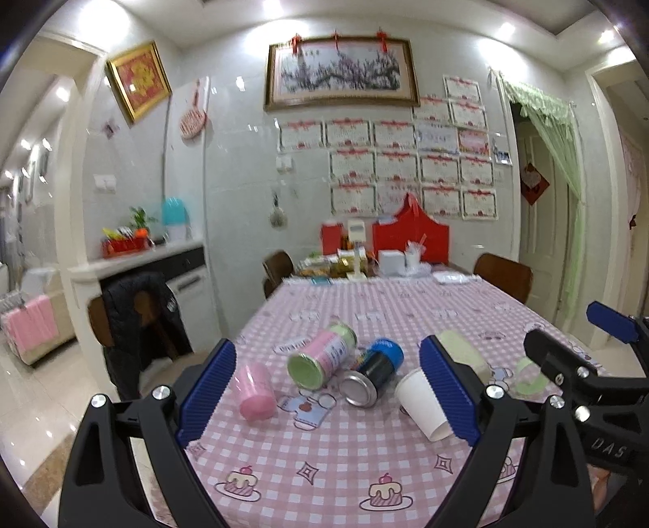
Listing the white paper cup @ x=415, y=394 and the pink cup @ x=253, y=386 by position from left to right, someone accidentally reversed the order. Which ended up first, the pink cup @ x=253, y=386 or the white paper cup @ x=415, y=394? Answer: The white paper cup
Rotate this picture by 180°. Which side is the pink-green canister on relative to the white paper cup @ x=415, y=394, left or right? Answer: Right
